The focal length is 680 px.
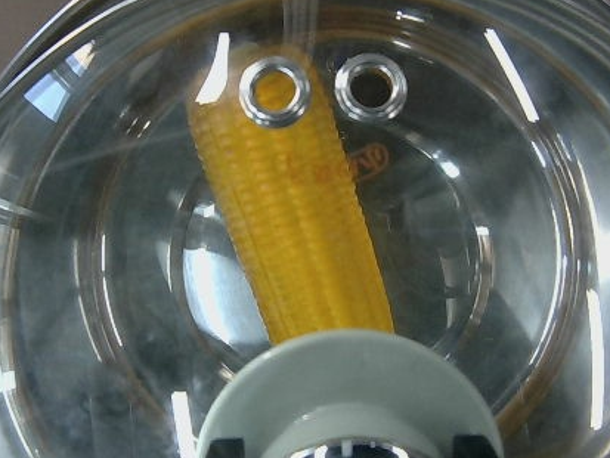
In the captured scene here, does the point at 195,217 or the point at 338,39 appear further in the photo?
the point at 195,217

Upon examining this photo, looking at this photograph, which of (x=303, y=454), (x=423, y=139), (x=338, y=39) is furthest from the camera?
(x=423, y=139)

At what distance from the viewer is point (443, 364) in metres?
0.16

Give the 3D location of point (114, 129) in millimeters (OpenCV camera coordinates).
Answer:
(-60, -31, 214)

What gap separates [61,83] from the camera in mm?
186

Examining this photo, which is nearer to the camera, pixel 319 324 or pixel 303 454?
pixel 303 454

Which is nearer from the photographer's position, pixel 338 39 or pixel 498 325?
pixel 338 39

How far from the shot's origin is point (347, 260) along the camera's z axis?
234mm

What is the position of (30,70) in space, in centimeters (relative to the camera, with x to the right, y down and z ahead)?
(-7.3, -4.2, 18.1)

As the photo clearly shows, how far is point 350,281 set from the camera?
9.26 inches

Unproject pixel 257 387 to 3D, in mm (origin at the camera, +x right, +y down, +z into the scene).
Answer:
(-10, 35, 150)

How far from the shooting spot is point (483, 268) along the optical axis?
0.945 feet

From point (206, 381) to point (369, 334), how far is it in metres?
0.16

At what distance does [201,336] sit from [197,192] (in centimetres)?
6.6

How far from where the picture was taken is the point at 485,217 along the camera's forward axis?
0.28 metres

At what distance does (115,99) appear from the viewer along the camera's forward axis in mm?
204

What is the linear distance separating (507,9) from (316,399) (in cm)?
11.4

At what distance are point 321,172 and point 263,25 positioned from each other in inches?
2.05

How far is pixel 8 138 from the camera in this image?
18.8 centimetres

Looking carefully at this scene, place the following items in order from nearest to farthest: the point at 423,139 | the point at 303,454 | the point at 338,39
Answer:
the point at 303,454 < the point at 338,39 < the point at 423,139

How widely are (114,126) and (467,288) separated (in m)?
0.16

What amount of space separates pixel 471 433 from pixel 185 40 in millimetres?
131

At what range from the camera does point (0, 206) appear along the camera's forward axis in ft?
0.66
